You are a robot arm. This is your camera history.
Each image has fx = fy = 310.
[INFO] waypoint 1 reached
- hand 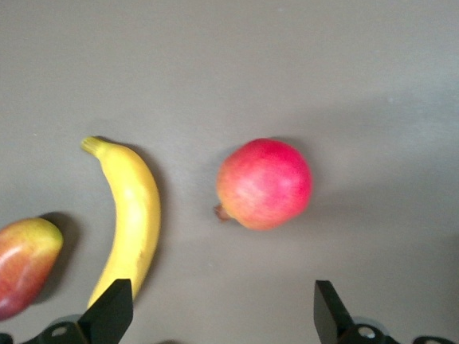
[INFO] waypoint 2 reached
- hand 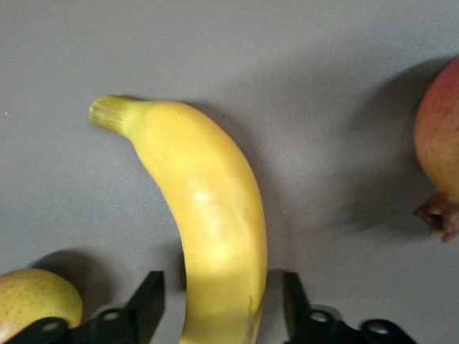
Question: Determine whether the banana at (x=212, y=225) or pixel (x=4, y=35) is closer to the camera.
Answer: The banana at (x=212, y=225)

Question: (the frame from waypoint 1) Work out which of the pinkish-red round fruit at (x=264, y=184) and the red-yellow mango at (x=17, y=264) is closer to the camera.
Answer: The pinkish-red round fruit

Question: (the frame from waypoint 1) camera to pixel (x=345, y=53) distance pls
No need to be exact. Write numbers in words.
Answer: Two hundred seventy-eight millimetres

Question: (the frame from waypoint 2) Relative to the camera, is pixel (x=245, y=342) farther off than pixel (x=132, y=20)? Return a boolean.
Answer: False

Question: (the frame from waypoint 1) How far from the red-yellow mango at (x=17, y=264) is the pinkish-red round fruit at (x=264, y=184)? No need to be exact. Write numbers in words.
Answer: Two hundred forty millimetres

